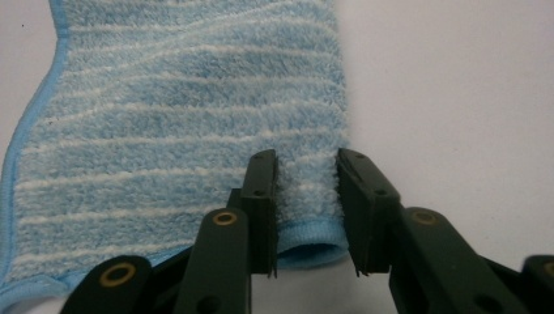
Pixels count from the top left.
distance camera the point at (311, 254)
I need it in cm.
Roughly 10.9 cm from the viewpoint.
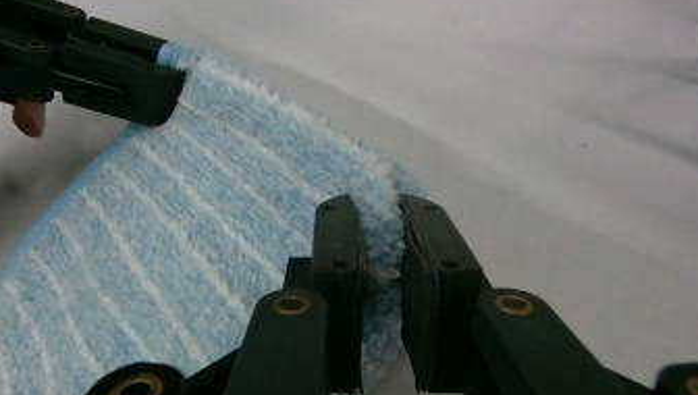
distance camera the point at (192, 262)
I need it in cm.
Roughly 14.0 cm from the viewpoint.
